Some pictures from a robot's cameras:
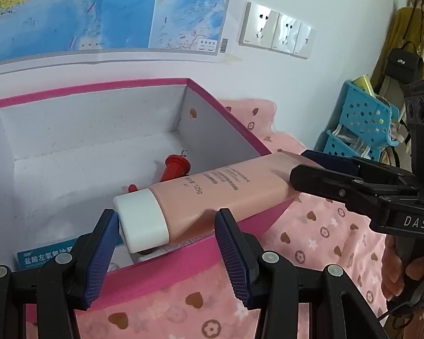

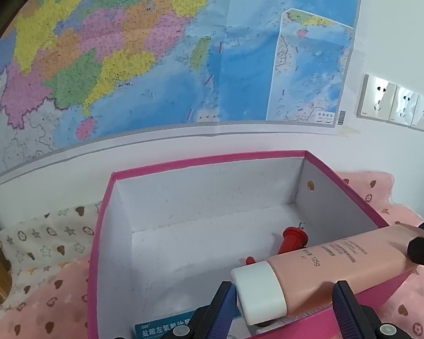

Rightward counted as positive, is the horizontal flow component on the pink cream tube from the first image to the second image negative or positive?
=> positive
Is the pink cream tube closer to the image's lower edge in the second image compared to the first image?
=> yes
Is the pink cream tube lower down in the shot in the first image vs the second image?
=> no
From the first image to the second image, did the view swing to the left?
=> yes
